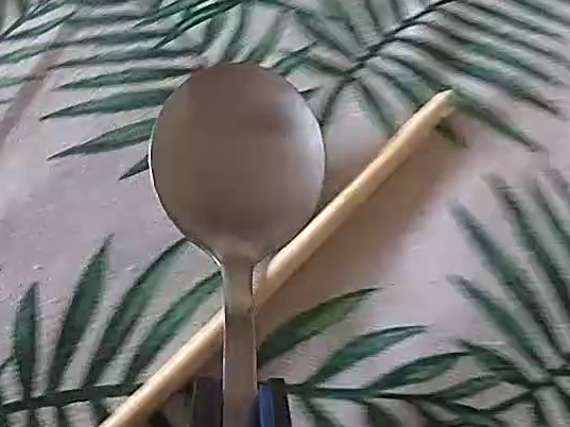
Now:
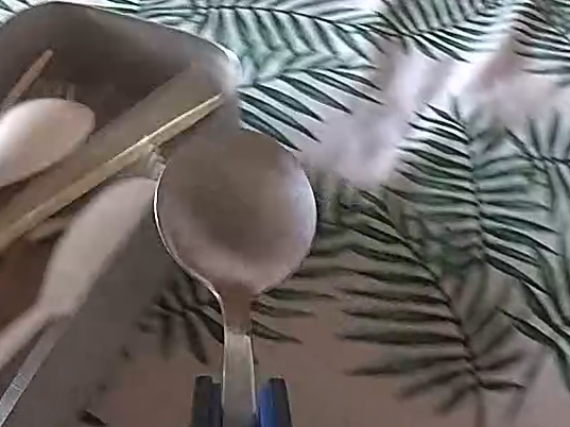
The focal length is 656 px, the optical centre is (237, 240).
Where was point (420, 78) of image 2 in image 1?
out of view
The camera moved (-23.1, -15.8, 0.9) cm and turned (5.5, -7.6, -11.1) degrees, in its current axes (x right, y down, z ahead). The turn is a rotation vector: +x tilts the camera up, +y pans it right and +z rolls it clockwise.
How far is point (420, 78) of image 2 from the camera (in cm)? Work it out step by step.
Same point in image 1: out of view, so can't triangulate
Depth by eye ≈ 32.9 cm
